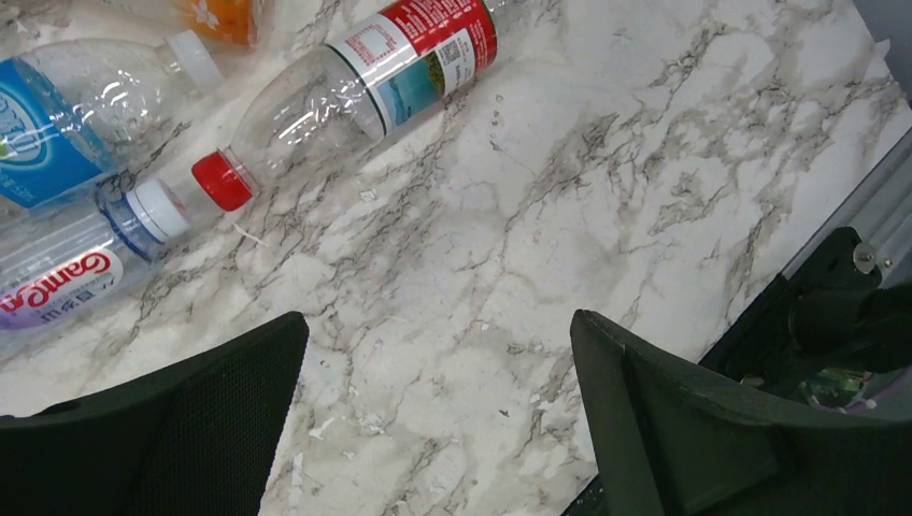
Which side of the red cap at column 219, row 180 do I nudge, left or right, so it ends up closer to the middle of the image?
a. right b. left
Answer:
b
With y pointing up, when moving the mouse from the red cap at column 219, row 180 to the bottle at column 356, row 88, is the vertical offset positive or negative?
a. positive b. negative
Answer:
a
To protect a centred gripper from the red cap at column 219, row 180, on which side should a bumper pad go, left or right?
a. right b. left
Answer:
b
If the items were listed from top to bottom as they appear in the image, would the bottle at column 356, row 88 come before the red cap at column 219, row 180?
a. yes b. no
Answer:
a
